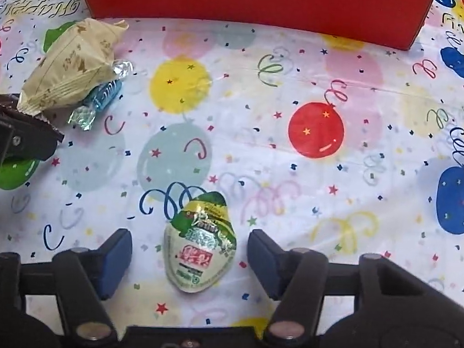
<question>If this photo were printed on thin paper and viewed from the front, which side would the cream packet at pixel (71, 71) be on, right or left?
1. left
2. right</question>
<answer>1. left</answer>
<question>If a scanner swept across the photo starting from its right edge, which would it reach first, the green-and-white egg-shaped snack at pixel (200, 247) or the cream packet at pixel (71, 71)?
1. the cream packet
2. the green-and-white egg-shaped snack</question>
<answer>2. the green-and-white egg-shaped snack</answer>
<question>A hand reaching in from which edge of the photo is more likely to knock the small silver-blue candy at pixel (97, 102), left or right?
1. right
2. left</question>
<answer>2. left</answer>
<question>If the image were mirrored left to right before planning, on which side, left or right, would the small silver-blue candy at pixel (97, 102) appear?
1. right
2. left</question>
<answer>1. right</answer>
